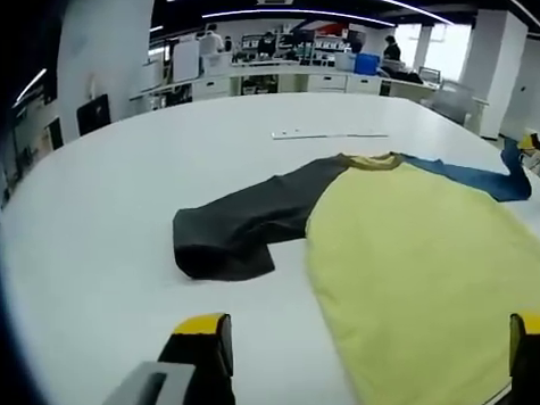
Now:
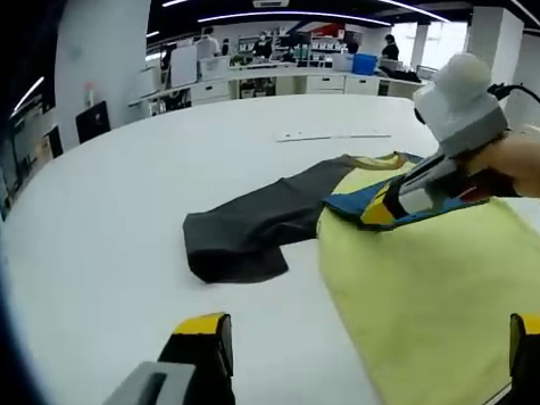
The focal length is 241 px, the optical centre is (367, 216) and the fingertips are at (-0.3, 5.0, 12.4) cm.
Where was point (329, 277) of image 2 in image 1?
[315, 277]
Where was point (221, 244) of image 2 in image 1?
[209, 241]
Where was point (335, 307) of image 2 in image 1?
[320, 309]
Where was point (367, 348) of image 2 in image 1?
[351, 352]
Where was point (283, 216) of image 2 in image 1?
[273, 214]
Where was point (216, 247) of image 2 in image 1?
[203, 243]
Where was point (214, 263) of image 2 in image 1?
[200, 259]
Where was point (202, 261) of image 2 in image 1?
[189, 257]
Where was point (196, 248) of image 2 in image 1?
[183, 244]
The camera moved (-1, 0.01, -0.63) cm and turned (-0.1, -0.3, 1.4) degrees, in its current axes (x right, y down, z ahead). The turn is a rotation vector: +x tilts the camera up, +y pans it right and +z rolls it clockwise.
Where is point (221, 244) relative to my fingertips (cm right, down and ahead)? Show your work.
Same point in image 1: (209, 241)
Lens distortion: too large to triangulate
Estimated depth ≈ 21.4 cm
Right of the camera ≈ -15.0 cm
Down from the camera ≈ 2.9 cm
Offset = (right, down, depth) - fingertips = (-15.0, 2.9, 21.4) - (-0.3, 5.0, 12.4) = (-14.7, -2.1, 9.0) cm
Would the fingertips close on that exact spot? no
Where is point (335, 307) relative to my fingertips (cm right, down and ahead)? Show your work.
Same point in image 1: (320, 309)
Lens distortion: too large to triangulate
Estimated depth ≈ 20.9 cm
Right of the camera ≈ -2.9 cm
Down from the camera ≈ 8.4 cm
Offset = (right, down, depth) - fingertips = (-2.9, 8.4, 20.9) - (-0.3, 5.0, 12.4) = (-2.6, 3.4, 8.5) cm
Would the fingertips close on that exact spot? no
